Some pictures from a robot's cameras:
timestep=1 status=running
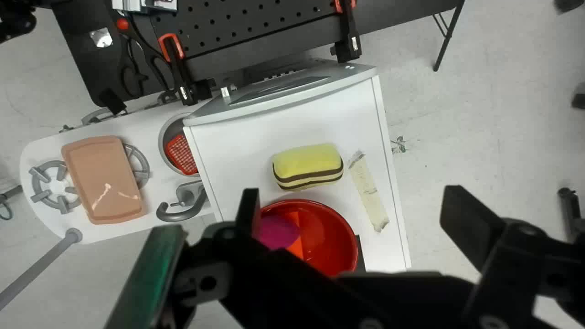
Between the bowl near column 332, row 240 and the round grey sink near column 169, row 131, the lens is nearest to the bowl.
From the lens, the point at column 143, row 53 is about 51.9 cm away.
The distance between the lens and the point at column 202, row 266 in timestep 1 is 10.8 cm.
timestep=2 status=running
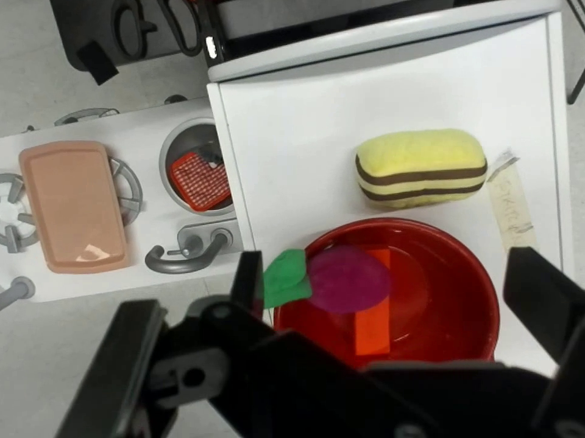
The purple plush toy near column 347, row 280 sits 29.8 cm from the camera.
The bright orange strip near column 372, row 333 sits 35.1 cm from the camera.
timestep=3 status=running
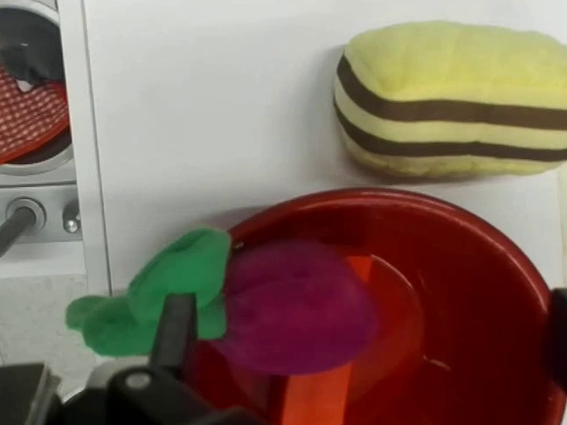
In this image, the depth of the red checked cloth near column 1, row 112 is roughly 60.6 cm.
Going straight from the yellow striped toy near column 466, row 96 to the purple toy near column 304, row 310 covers 8.5 cm.
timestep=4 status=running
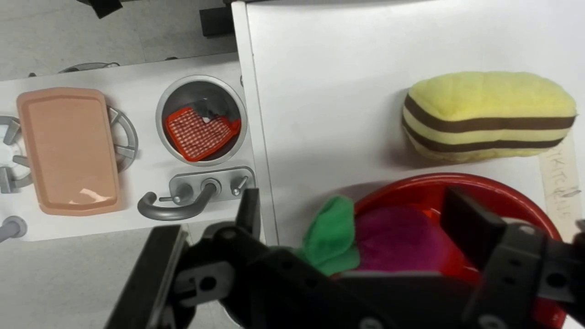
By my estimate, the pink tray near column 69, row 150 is 58.4 cm from the camera.
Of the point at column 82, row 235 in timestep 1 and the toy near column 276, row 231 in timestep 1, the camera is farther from the point at column 82, row 235 in timestep 1.
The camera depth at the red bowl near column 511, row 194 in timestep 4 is 18.3 cm.
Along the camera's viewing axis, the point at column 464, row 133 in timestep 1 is 126.6 cm out.
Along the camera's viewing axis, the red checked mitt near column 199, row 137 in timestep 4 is 61.1 cm out.
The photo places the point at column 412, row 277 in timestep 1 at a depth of 9.6 cm.
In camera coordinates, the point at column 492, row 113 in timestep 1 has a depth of 124.4 cm.
